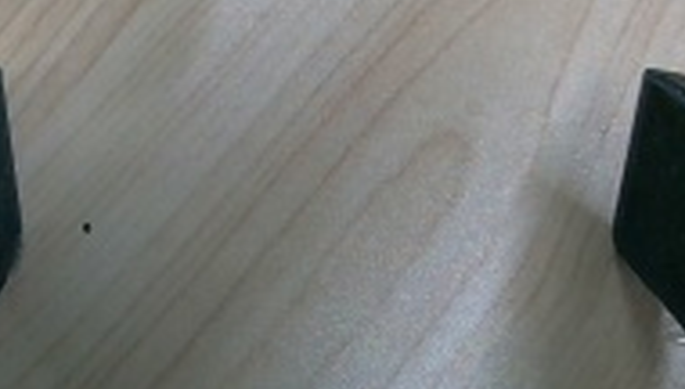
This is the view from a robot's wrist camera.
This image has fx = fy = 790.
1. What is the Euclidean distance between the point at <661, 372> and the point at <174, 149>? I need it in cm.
~6.8 cm.
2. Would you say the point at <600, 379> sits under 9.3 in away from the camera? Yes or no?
Yes.
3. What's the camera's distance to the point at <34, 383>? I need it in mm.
~93 mm.
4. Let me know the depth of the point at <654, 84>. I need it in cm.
~8.5 cm.
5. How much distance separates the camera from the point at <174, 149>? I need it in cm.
~10.6 cm.
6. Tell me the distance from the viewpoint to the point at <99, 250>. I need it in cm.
~10.0 cm.
